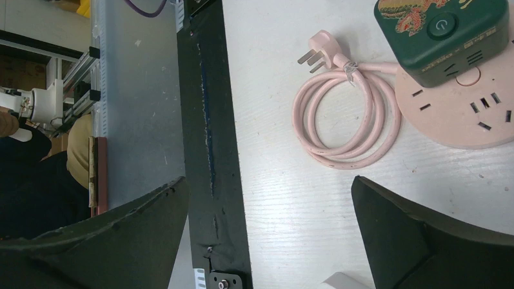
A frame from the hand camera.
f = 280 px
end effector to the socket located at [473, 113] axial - 5.9 centimetres
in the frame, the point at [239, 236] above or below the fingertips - below
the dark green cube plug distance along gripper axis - 6.6 centimetres
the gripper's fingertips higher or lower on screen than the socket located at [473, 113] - lower
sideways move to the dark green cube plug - right by 9.5 centimetres
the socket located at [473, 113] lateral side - right
